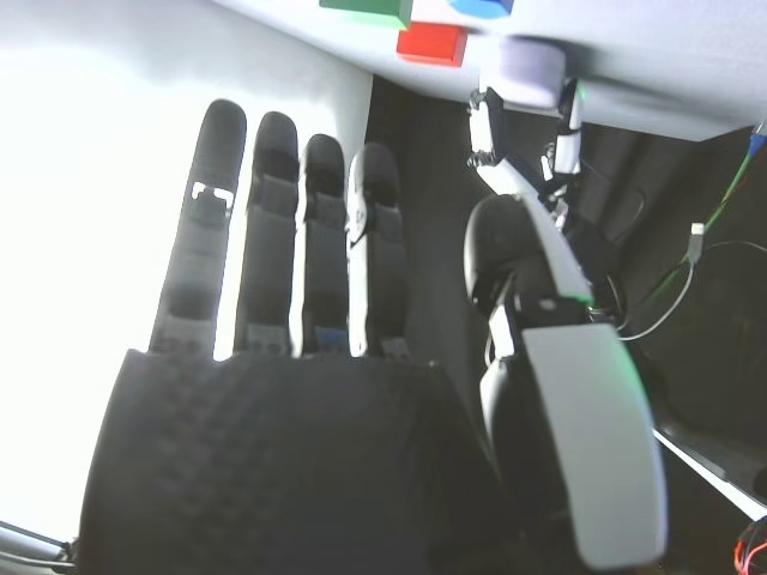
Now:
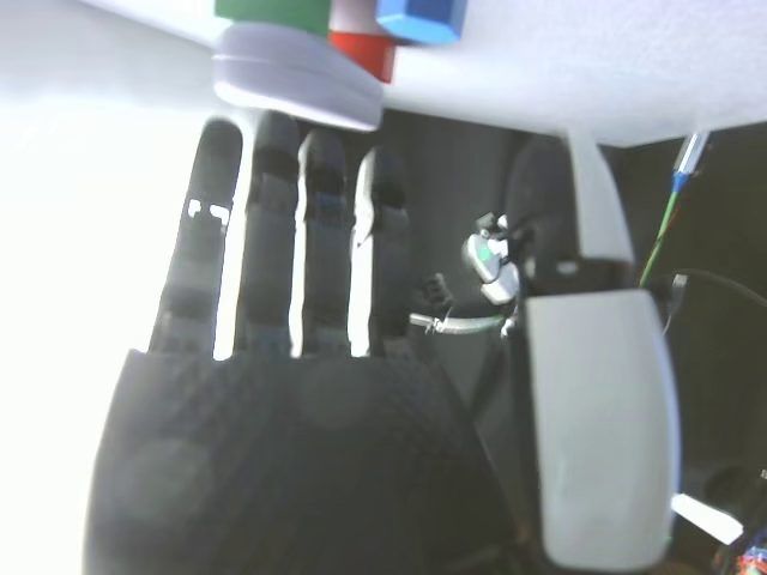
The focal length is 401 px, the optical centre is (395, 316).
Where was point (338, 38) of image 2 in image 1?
[415, 28]
